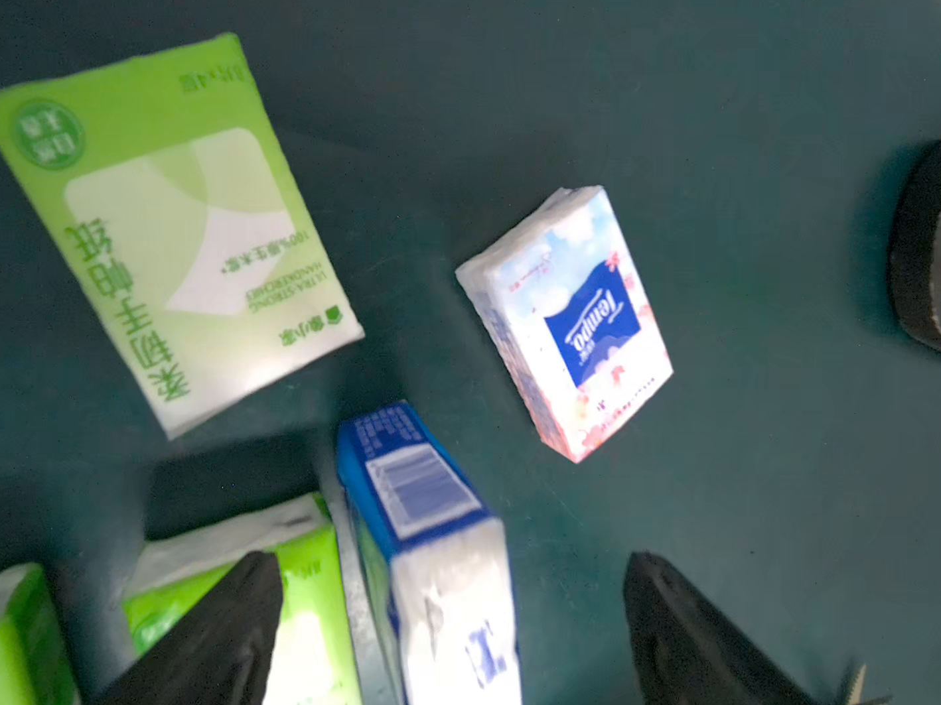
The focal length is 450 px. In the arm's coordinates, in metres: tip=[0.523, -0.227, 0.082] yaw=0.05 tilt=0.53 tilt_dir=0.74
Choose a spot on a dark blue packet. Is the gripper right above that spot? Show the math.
Dark blue packet: pixel (410, 487)
Spot straight below the gripper: (455, 582)
Error right in the picture ~ -0.006 m
Error up in the picture ~ 0.017 m
Picture right, in the arm's axes = (cos(yaw), sin(yaw)) = (cos(0.05), sin(0.05)) = (0.999, 0.050)
Picture up, in the arm's axes = (-sin(yaw), cos(yaw)) = (-0.050, 0.999)
Move = error right * picture right + error up * picture up = -0.006 * (0.999, 0.050) + 0.017 * (-0.050, 0.999) = (-0.007, 0.017) m
Target = tip + move = (0.523, -0.227) + (-0.007, 0.017) = (0.516, -0.210) m
Length of the move = sqrt((-0.007)**2 + 0.017**2) = 0.018 m
Lined up (within 0.02 m)? 0.018 < 0.02, so yes
